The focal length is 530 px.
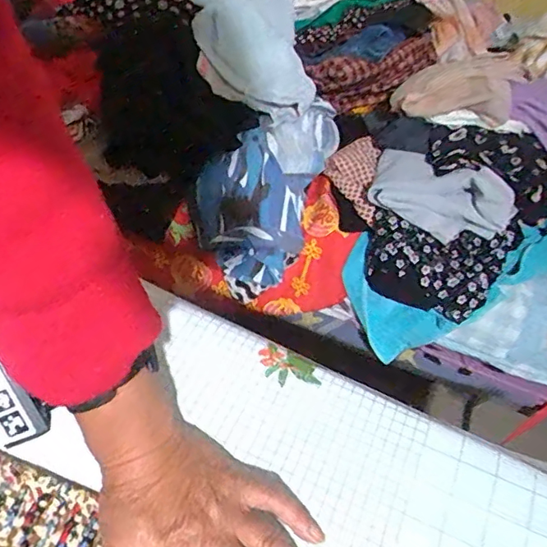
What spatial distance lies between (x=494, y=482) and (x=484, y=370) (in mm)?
347

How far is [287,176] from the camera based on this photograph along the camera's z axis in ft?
2.208

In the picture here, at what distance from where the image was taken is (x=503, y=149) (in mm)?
672

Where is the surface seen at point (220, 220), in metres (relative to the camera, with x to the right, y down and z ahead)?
(-0.069, -0.069, 0.682)

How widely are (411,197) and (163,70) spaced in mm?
411

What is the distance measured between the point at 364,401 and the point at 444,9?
879 mm

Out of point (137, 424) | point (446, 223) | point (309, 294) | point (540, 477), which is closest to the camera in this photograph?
point (137, 424)

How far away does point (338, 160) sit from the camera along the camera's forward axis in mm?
732

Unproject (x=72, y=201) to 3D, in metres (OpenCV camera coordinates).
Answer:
(-0.100, -0.036, 0.264)

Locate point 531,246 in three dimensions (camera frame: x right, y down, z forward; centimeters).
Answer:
(32.9, -3.4, 67.1)

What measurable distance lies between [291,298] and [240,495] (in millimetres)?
411

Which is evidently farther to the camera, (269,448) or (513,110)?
(513,110)

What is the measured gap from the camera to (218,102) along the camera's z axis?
75.7 cm

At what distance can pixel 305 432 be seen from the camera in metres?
0.403

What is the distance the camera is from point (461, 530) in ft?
1.185

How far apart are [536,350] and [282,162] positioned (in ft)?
1.326

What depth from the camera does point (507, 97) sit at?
671 millimetres

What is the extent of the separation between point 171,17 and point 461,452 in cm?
69.4

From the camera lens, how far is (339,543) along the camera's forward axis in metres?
0.352

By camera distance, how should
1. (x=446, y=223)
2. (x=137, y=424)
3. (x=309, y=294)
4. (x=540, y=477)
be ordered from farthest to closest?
(x=309, y=294)
(x=446, y=223)
(x=540, y=477)
(x=137, y=424)

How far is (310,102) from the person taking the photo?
0.778 metres

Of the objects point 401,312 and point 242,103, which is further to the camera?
point 242,103
